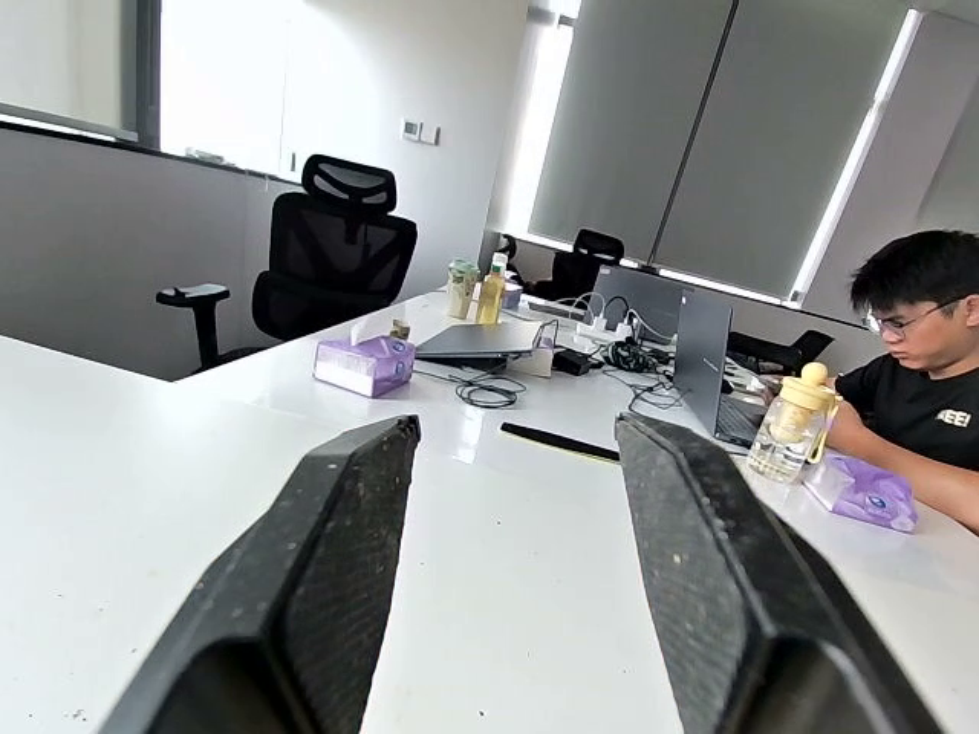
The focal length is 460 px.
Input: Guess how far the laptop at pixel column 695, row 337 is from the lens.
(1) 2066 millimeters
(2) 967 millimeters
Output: (2) 967 millimeters
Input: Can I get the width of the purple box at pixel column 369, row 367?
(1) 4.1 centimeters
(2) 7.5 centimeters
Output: (2) 7.5 centimeters
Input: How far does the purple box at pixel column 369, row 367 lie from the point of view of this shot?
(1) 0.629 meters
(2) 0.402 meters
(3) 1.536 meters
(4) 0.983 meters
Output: (1) 0.629 meters
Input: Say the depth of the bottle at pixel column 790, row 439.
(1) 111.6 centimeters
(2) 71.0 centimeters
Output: (2) 71.0 centimeters
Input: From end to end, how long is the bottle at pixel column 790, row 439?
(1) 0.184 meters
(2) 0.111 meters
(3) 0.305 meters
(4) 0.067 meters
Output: (1) 0.184 meters
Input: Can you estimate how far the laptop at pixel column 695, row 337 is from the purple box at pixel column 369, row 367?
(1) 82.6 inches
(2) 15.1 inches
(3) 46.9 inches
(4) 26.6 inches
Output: (4) 26.6 inches
